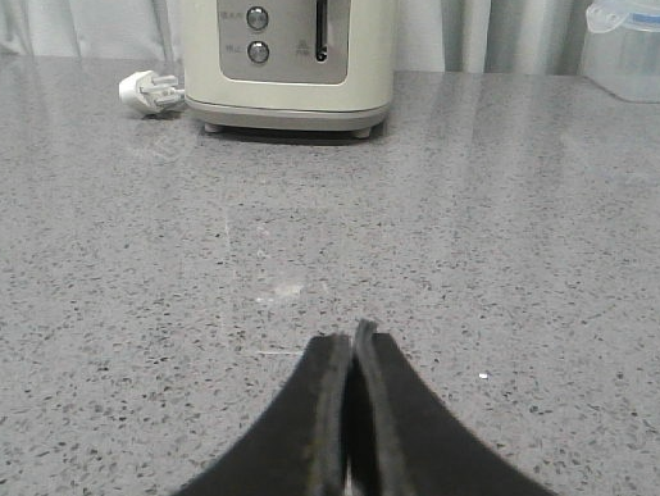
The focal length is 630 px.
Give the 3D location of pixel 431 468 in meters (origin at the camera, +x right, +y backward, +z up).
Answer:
(0.012, -0.073, -0.025)

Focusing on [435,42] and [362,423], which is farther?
[435,42]

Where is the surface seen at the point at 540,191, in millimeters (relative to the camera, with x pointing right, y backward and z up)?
(127, -377, 34)

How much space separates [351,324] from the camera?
0.823 feet

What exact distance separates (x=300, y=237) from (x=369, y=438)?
0.755 feet

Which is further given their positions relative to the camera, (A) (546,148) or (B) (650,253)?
(A) (546,148)

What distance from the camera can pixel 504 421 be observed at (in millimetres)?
207

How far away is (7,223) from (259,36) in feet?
0.610

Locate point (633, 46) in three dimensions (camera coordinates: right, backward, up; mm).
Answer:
(264, -539, 175)

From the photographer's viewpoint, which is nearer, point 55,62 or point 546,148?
point 546,148

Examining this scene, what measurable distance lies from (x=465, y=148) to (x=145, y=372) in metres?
0.295

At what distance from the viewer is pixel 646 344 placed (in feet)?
0.804

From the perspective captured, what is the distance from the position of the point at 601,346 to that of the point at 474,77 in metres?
0.452

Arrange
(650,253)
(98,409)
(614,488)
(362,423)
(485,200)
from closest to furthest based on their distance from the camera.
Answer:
(362,423) → (614,488) → (98,409) → (650,253) → (485,200)

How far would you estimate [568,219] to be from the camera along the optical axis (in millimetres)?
343

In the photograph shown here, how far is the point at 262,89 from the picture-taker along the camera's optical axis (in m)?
0.415

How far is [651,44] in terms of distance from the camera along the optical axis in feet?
1.741

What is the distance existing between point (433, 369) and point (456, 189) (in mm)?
174

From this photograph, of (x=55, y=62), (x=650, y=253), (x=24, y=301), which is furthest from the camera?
(x=55, y=62)

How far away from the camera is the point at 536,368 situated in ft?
0.756

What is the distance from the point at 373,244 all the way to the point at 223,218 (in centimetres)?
8.3

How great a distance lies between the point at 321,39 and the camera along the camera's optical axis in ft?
1.307

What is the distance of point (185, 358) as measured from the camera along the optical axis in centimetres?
23.3
